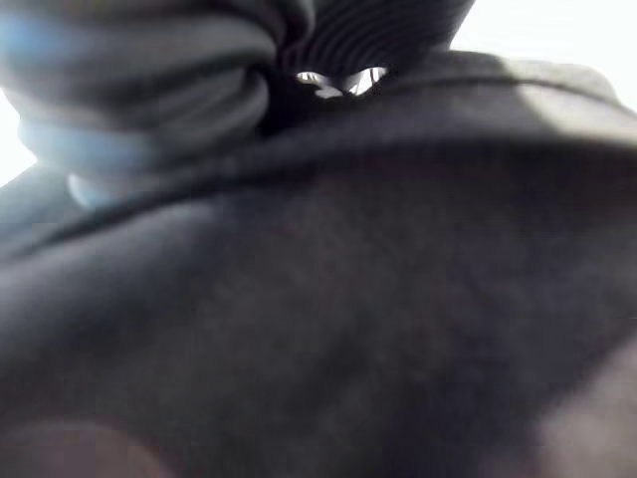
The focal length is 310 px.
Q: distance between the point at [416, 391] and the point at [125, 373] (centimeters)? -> 5.9 cm
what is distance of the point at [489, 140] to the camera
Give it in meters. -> Roughly 0.072 m.
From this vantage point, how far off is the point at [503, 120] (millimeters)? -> About 72 mm.
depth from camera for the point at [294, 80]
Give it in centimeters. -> Somewhere near 6.6 cm.
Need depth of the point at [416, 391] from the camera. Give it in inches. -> Approximately 2.4 in.
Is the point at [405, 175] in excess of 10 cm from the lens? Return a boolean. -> False
